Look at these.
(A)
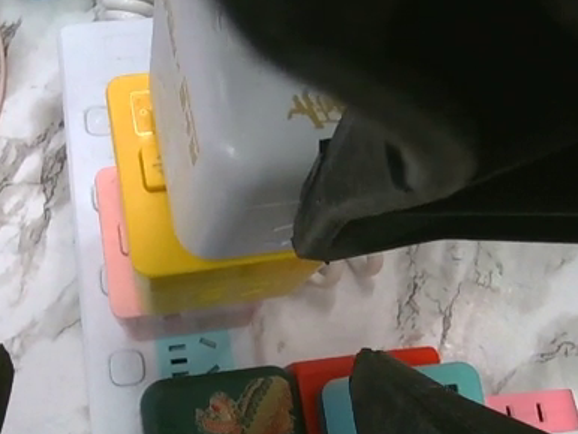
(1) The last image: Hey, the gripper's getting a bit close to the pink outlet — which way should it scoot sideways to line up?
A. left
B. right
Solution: B
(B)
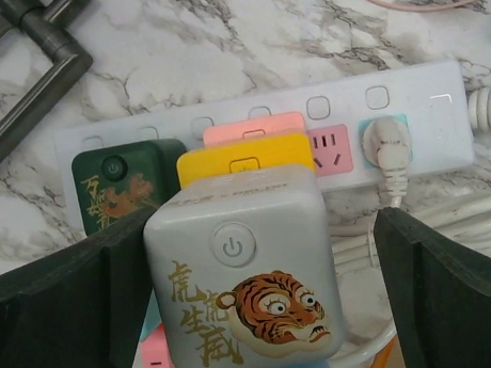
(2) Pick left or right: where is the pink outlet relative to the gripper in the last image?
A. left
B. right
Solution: B
